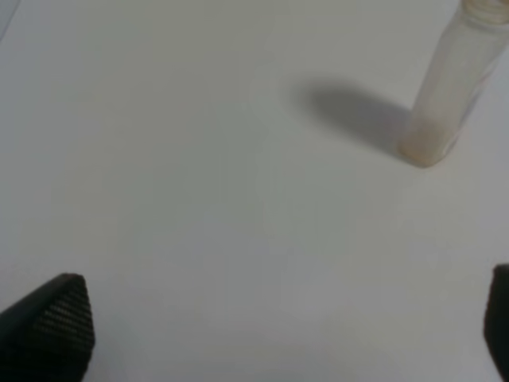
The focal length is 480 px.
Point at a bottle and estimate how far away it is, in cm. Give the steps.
Pixel: (449, 87)
Edges: (429, 64), (480, 92)
Size in pixels = √((480 − 429)² + (92 − 64)²) = 58 px
Actual size ≈ 4.1 cm
Distance from the camera = focal length × actual size ÷ size in pixels = 480 × 4.1 ÷ 58 = 33.9 cm
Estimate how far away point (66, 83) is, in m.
0.45
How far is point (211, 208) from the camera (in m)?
0.36
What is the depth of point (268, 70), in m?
0.47
